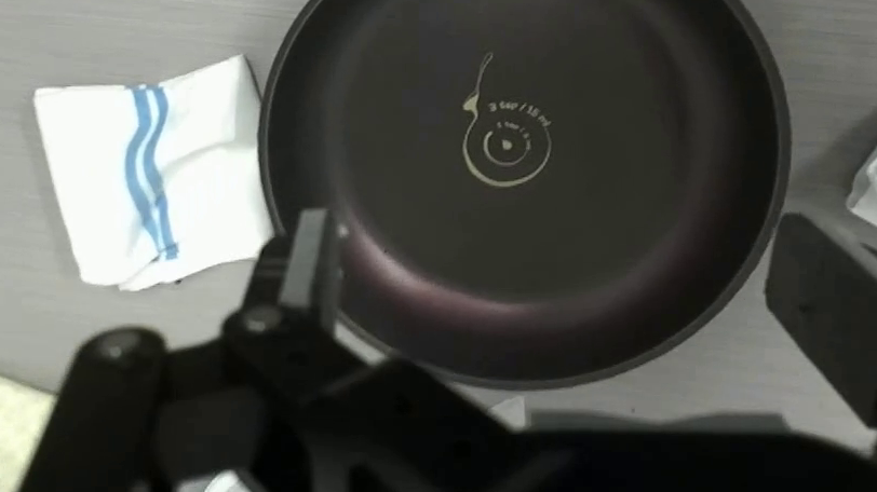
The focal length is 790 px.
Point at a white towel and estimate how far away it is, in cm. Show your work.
Pixel: (149, 142)
Edge pixels: (143, 85), (175, 281)
Apparent size = sqrt((175 - 143)^2 + (281 - 85)^2) = 199 px
True size ≈ 15.3 cm
Distance from the camera = focal length * true size / apparent size = 790 * 15.3 / 199 = 60.7 cm
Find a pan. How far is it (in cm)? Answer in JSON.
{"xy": [524, 99], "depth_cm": 53.2}
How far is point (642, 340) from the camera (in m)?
0.53
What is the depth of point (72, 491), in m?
0.08
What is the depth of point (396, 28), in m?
0.53
